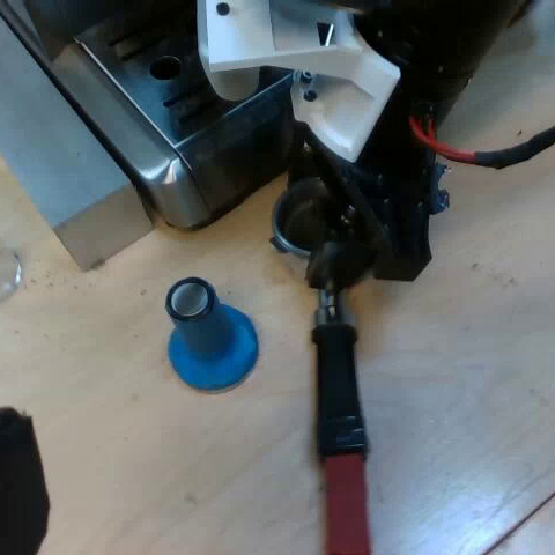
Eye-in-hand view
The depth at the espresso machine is 40.6 cm.
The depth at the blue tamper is 35.7 cm.
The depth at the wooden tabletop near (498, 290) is 40.7 cm.
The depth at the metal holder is 40.1 cm.
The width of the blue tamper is 4.6 cm.
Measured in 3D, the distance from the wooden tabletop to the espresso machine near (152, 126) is 22.2 cm.
